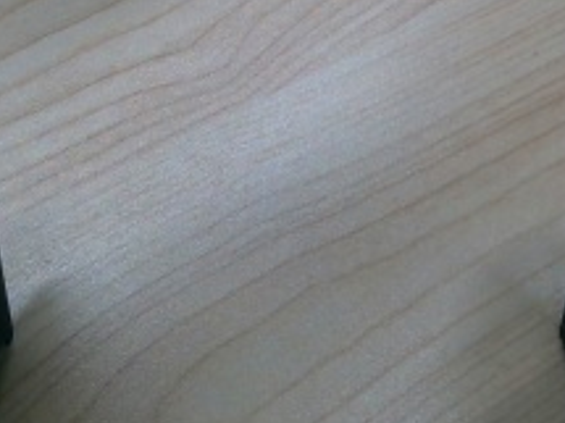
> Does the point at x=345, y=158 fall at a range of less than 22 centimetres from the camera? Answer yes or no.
Yes
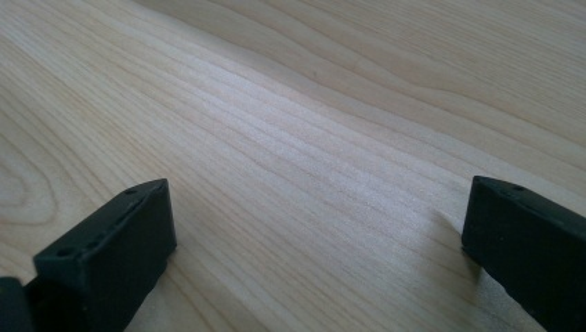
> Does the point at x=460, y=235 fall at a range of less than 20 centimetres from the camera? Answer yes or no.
Yes
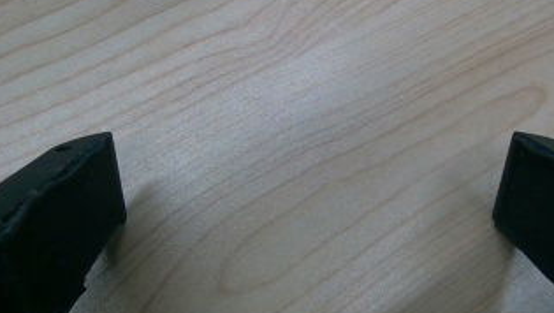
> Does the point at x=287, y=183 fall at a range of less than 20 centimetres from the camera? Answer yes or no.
Yes
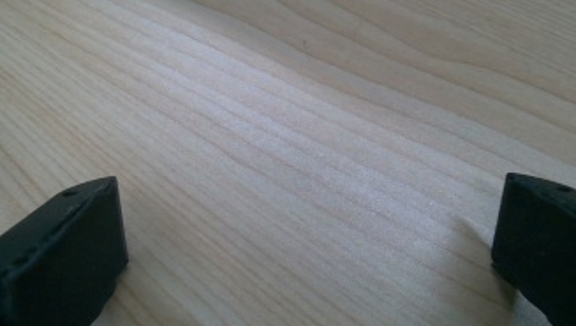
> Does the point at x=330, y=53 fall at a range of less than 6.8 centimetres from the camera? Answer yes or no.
No
